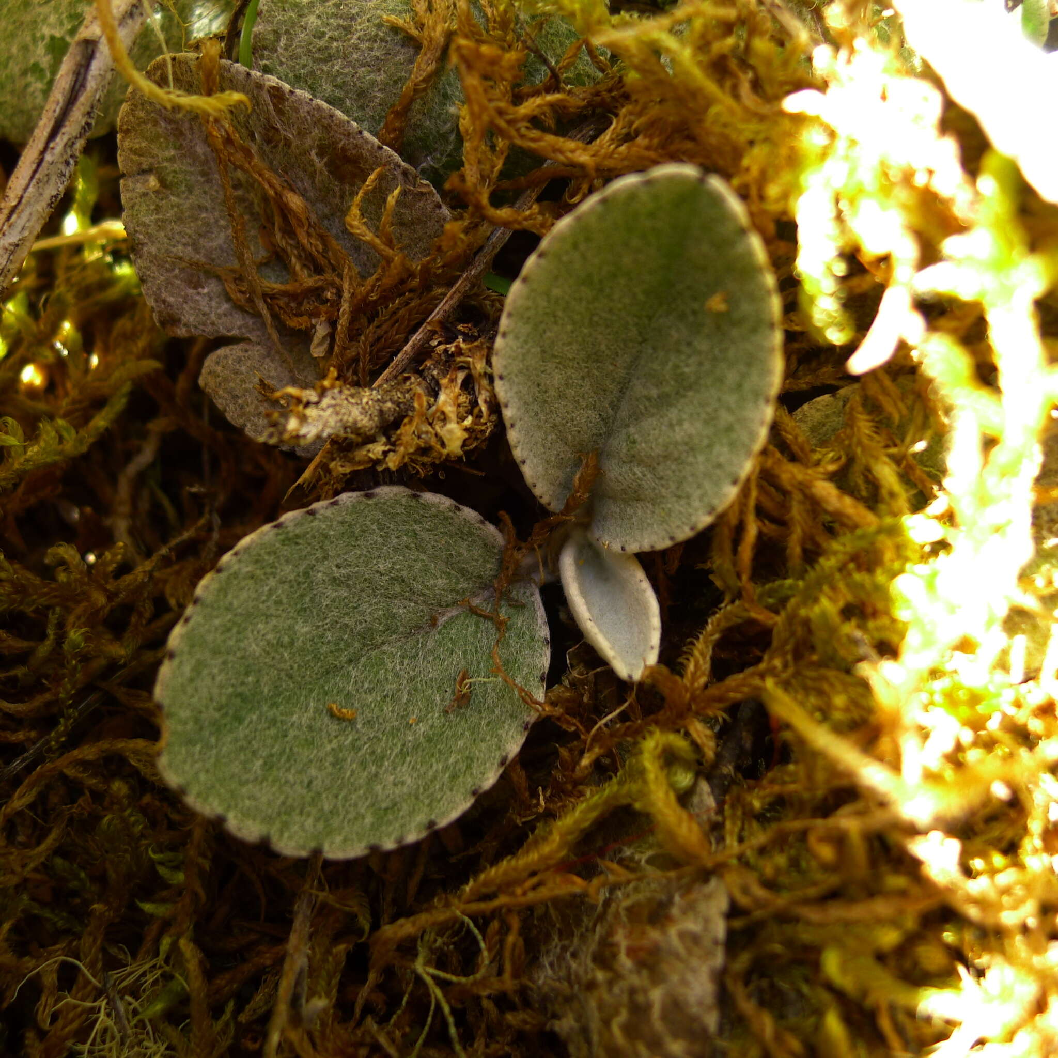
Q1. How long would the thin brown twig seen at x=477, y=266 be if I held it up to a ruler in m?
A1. 0.030 m

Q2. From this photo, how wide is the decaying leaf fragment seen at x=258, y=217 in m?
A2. 0.026 m

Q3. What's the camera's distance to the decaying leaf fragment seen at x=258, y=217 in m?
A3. 0.097 m

